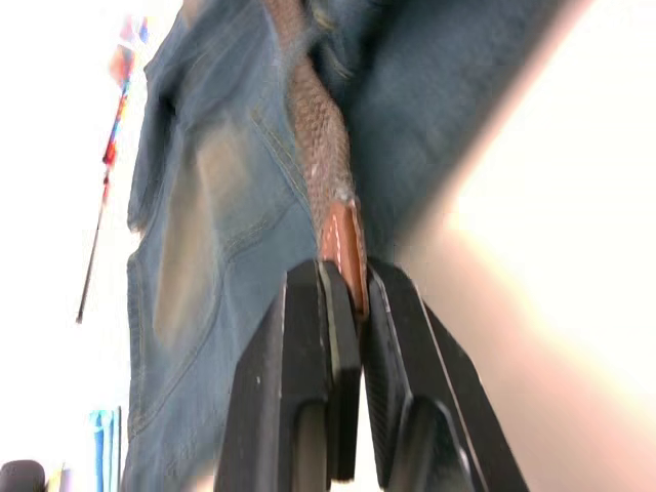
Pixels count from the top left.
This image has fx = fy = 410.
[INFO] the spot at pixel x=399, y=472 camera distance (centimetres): 6.4
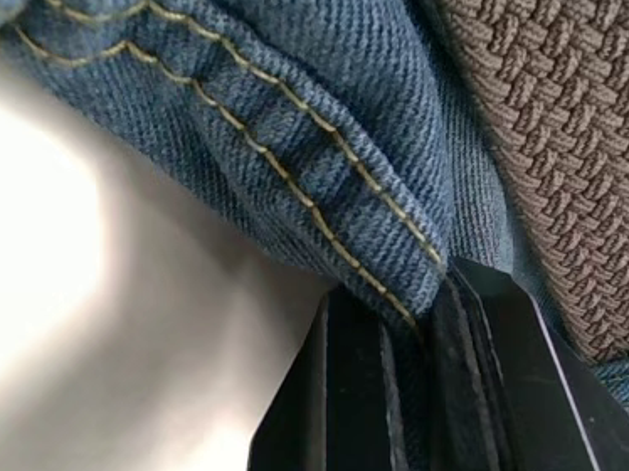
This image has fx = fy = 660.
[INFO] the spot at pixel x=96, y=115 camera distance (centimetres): 7.4
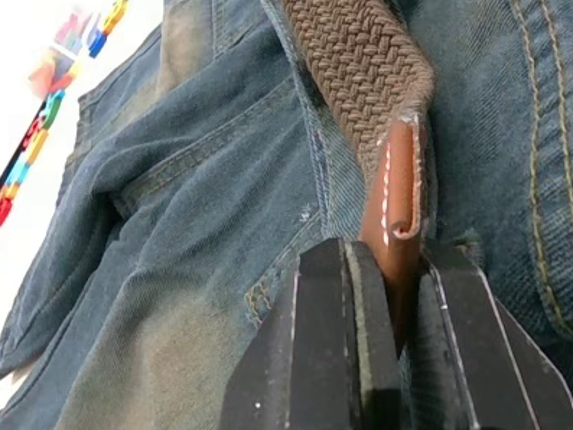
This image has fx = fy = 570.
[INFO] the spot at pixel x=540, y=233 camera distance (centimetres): 9.3
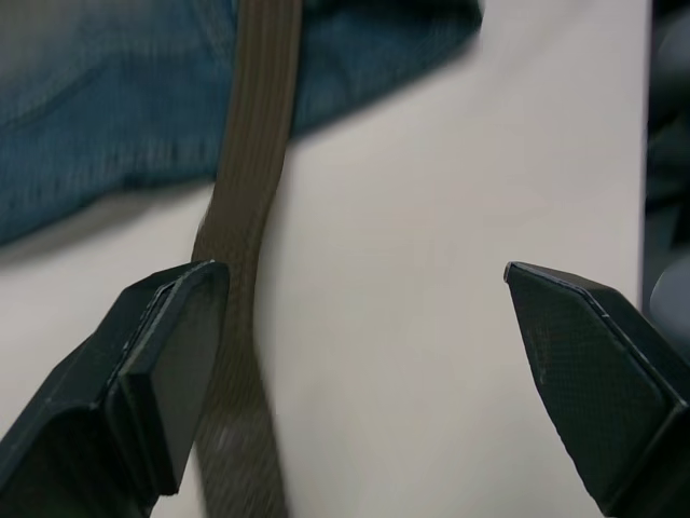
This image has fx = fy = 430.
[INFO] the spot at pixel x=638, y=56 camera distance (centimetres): 20.2
